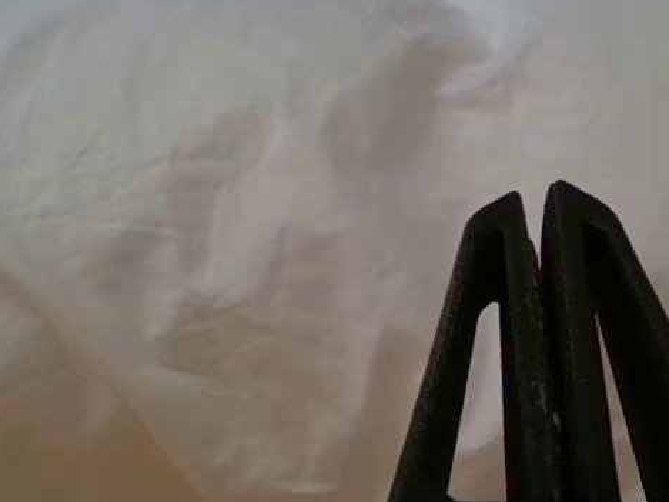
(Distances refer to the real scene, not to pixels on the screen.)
- How distant is the spot at column 380, row 381 from the spot at column 290, row 200? Answer in a sentence.
- Measured point to point, the spot at column 290, row 200 and the spot at column 380, row 381 are 7.9 centimetres apart.
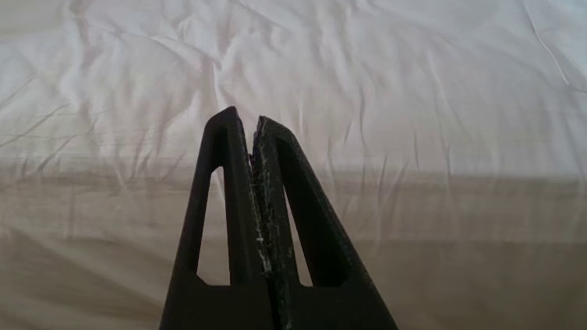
- How distant is the spot at column 474, row 113 from the spot at column 565, row 64? Answer in a sentence.
- Measured point to point, the spot at column 565, row 64 and the spot at column 474, row 113 are 10.5 centimetres apart.
